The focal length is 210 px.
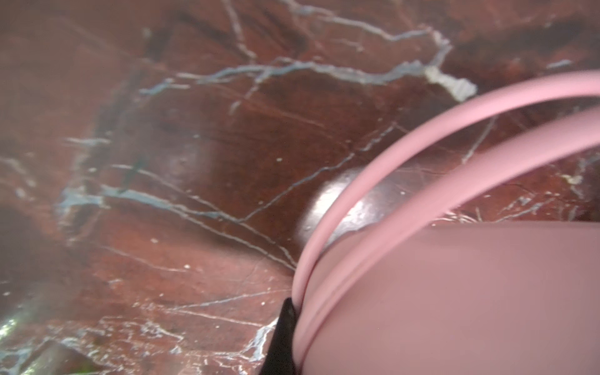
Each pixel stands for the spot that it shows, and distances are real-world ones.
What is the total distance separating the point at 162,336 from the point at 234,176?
0.359ft

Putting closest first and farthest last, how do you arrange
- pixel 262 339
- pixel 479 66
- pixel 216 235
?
pixel 479 66, pixel 216 235, pixel 262 339

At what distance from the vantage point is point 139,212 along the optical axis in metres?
0.080

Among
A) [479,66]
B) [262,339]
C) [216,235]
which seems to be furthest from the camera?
[262,339]

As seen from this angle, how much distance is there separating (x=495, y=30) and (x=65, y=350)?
236 mm

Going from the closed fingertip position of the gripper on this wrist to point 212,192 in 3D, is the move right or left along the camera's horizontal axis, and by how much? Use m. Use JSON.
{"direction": "left", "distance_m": 0.032}

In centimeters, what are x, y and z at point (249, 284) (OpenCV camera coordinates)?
(-2.5, 4.7, 10.7)

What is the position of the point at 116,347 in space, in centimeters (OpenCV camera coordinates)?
(-10.5, 8.6, 12.1)

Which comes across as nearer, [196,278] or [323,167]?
[323,167]

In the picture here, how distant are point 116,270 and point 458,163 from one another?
0.153 m

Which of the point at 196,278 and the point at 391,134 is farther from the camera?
the point at 196,278

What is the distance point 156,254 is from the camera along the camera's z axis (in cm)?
9.1

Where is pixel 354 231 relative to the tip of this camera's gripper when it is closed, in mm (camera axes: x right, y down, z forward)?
(26, -32, 4)

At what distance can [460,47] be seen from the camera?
6.5cm

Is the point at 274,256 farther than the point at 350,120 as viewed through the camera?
Yes

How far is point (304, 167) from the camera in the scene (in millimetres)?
79

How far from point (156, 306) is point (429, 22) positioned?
0.517 ft

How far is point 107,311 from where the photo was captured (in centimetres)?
10.5

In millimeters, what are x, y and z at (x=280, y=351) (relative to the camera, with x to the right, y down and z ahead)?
(-6, 47, 65)

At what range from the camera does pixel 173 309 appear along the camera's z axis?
0.361ft

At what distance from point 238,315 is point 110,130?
104 millimetres

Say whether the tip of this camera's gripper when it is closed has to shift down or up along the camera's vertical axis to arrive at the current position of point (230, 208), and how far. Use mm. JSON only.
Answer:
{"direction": "up", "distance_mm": 43}

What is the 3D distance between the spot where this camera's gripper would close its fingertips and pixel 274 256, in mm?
24

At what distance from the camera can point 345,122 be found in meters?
0.072

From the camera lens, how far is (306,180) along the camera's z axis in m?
0.082

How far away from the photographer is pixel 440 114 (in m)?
0.075
